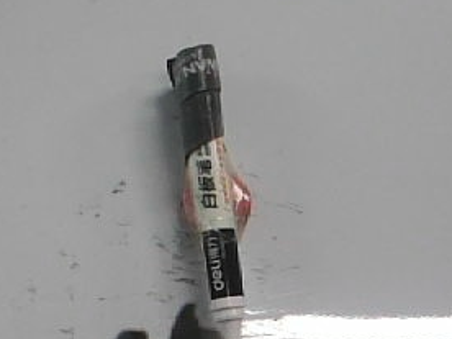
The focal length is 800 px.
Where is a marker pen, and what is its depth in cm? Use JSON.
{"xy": [216, 198], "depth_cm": 32.5}
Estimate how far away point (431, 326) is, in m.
0.341
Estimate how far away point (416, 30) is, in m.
0.367
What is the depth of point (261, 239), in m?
0.349
